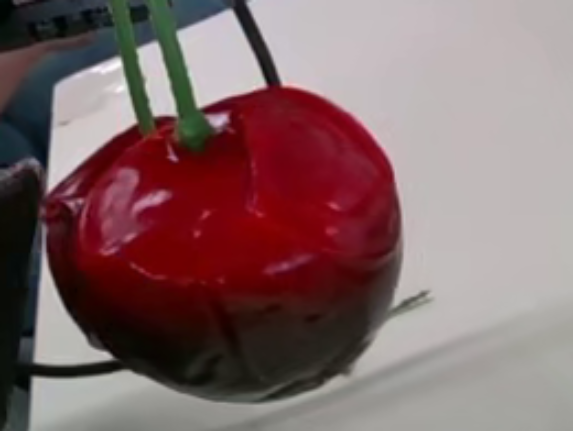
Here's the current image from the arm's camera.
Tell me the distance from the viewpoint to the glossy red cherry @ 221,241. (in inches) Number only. 3.3
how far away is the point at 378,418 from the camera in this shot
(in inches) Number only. 13.3
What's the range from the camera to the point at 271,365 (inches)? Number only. 3.4
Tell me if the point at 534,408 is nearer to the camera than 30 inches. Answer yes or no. yes
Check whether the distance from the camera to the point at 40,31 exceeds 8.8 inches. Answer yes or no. no
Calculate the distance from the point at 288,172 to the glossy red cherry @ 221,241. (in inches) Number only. 0.4
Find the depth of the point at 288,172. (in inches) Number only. 3.3
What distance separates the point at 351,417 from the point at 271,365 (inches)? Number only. 10.4
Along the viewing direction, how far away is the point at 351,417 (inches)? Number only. 13.5
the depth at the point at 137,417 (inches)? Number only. 15.0
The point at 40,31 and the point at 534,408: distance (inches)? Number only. 9.4
